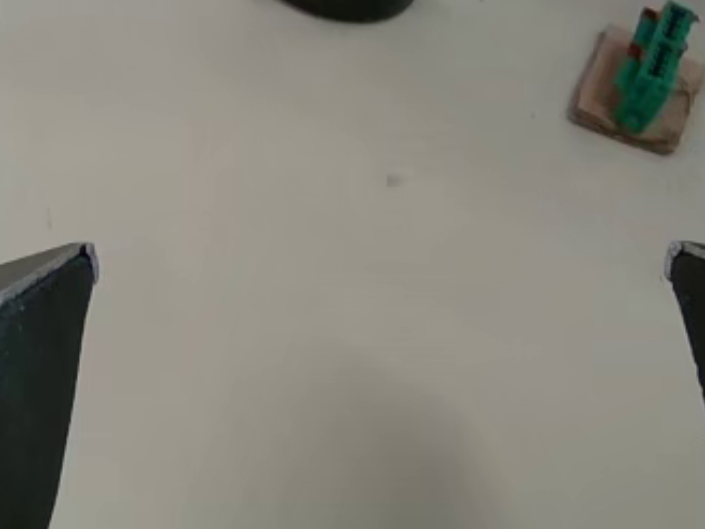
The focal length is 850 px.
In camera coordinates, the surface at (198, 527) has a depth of 4.8 inches.
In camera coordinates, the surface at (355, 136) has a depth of 7.6 inches.
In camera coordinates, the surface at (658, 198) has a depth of 8.2 inches.
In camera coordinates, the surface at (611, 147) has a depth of 8.5 inches.
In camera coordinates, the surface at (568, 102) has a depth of 8.8 inches.
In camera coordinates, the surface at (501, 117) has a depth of 8.4 inches.
